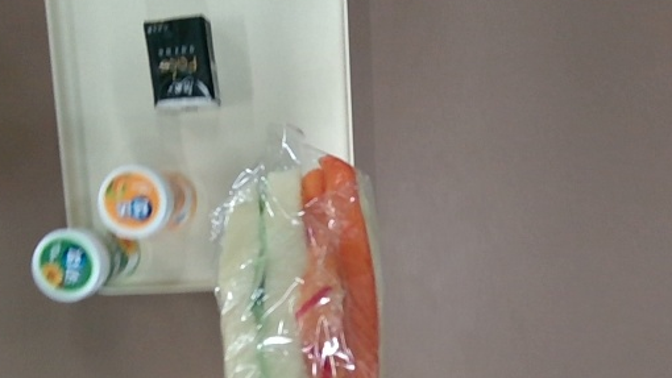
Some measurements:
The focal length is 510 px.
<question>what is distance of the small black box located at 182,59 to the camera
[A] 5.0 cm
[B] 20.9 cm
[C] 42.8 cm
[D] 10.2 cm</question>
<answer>[C]</answer>
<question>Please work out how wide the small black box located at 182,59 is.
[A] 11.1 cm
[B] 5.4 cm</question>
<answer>[B]</answer>
